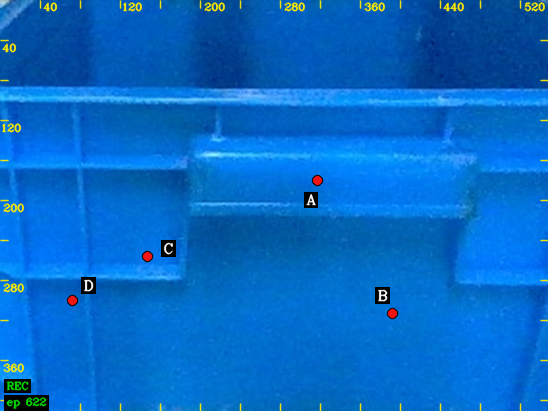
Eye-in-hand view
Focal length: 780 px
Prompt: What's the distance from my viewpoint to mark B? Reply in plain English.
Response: 325 mm or so.

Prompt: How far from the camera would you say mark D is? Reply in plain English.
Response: Estimated at 310 mm.

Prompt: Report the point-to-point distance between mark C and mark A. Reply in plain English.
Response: I'd say 76 mm.

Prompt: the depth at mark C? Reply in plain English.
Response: The camera is 304 mm from mark C.

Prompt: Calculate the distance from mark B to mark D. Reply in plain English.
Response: Looks like 131 mm.

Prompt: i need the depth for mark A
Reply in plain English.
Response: 279 mm.

